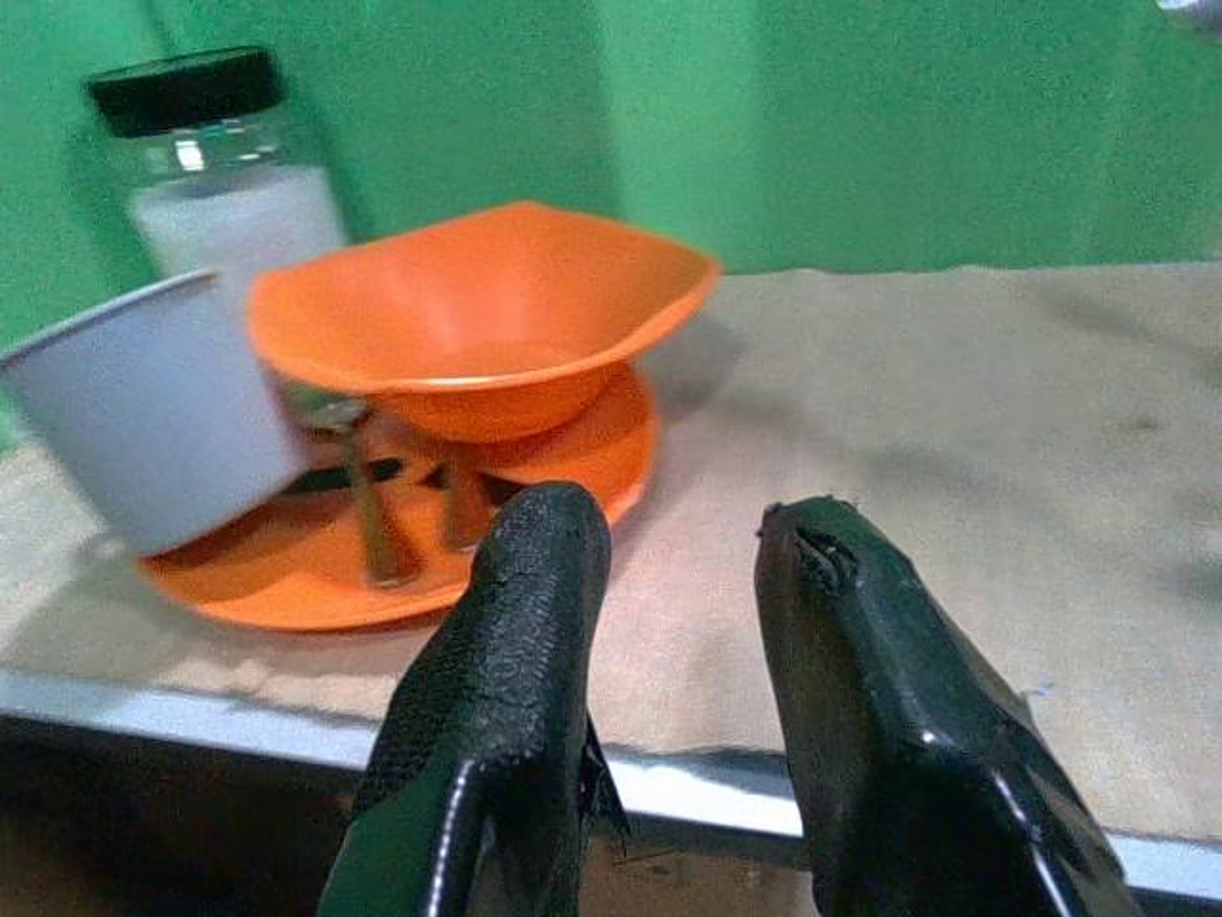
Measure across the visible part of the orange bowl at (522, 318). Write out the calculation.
Actual span ≈ 16.8 cm
Endpoints: (297, 379), (719, 265)
Span in pixels = sqrt((719 - 297)^2 + (379 - 265)^2) = 437 px
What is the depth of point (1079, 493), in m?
0.27
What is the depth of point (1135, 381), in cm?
32.6
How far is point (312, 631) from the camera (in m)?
0.27
